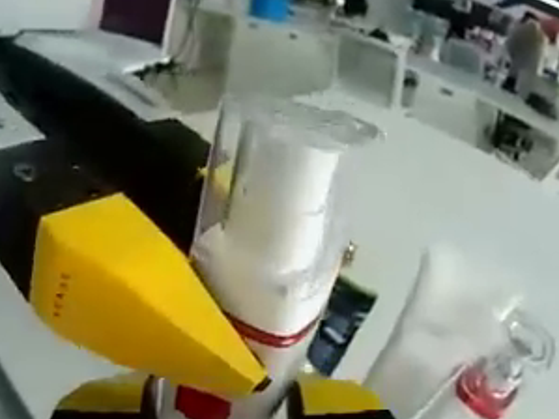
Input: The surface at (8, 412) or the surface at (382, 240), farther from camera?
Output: the surface at (382, 240)
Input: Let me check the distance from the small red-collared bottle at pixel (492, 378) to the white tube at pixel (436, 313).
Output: 53 mm
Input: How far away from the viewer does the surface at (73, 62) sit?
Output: 113 mm
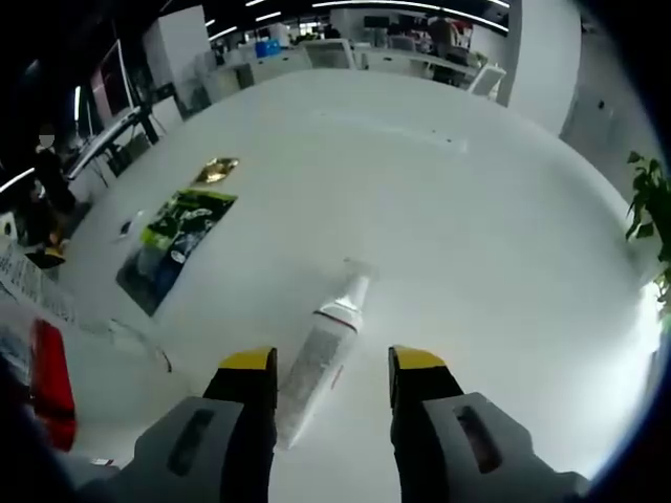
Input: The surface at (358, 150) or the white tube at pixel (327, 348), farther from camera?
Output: the surface at (358, 150)
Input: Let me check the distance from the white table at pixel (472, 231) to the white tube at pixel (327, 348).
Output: 169 mm
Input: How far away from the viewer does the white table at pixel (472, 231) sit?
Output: 181 mm
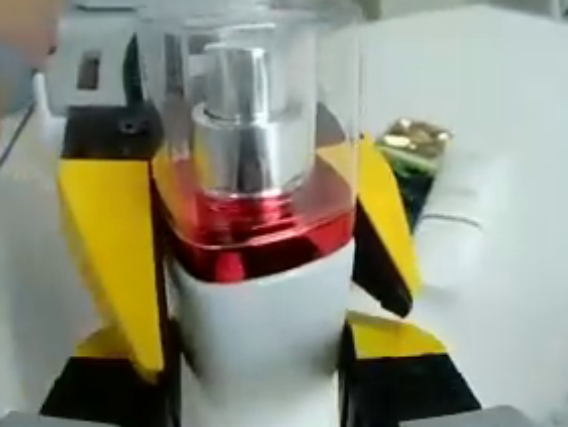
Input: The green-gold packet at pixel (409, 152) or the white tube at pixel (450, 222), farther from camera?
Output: the green-gold packet
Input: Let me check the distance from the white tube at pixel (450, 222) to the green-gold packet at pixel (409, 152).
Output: 141 mm
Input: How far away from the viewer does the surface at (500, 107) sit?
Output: 435 mm
